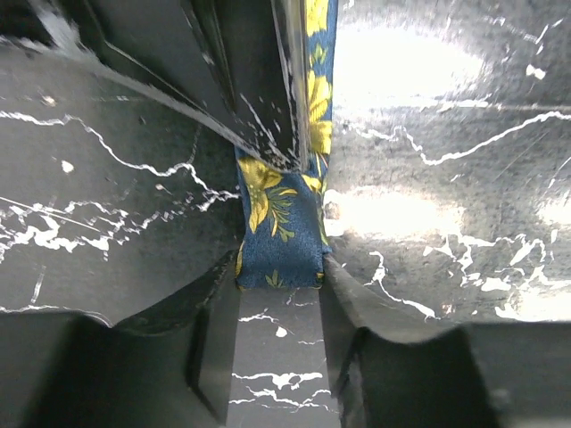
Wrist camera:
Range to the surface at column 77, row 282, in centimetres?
16.6
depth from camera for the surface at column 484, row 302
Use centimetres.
17.8
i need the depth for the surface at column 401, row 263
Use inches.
6.7
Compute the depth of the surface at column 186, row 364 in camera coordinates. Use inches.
2.5
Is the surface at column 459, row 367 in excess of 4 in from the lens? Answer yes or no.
no
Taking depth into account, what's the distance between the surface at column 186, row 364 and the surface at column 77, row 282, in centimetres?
13.3
